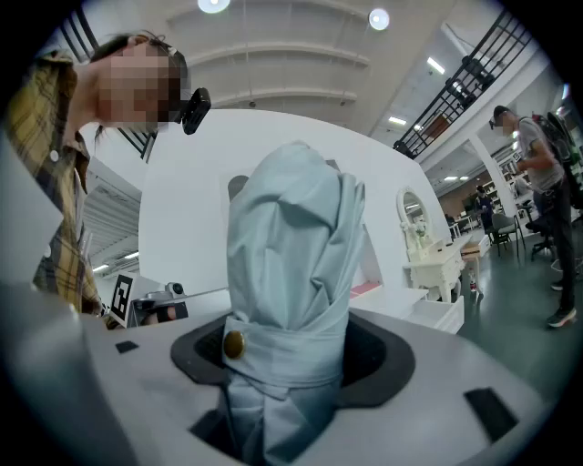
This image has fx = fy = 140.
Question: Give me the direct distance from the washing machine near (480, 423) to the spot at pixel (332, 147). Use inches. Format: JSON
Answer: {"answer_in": null}

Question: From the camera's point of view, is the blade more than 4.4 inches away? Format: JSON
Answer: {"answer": null}

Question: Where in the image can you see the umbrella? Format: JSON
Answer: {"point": [292, 264]}

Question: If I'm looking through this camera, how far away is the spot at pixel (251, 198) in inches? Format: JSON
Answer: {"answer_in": 3.1}

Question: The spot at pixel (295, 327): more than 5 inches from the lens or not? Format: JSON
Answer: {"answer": false}

